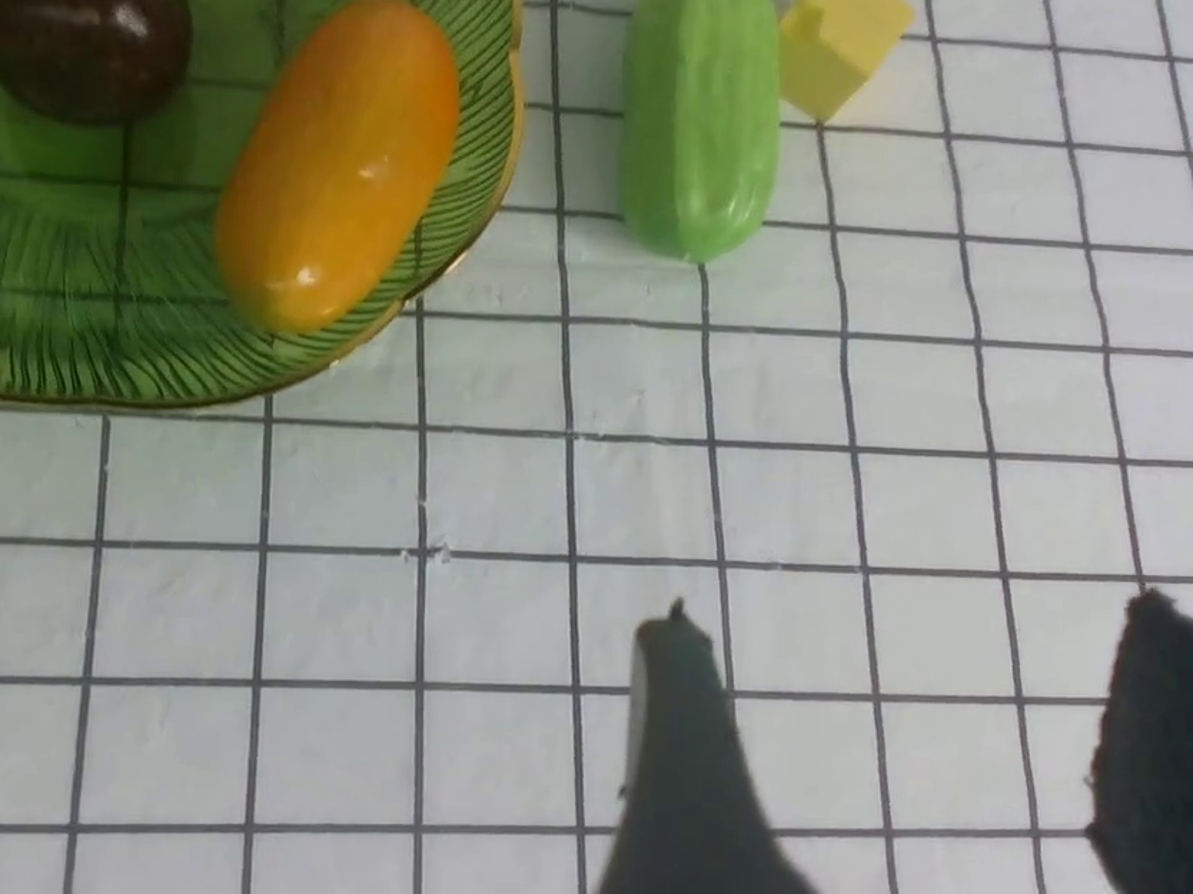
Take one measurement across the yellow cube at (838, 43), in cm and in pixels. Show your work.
Actual span ≈ 3.8 cm
Edge pixels: (788, 6), (877, 72)
Span in the image = √((877 − 788)² + (72 − 6)²) = 111 px
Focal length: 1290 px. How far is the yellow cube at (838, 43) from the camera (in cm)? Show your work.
Distance from the camera = focal length × actual span / span in the image = 1290 × 3.8 / 111 = 44.2 cm
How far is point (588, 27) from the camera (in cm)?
46.7
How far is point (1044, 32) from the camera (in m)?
0.495
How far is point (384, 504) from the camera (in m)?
0.403
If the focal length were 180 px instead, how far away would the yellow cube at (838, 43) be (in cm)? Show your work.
Distance from the camera = focal length × actual span / span in the image = 180 × 3.8 / 111 = 6.2 cm
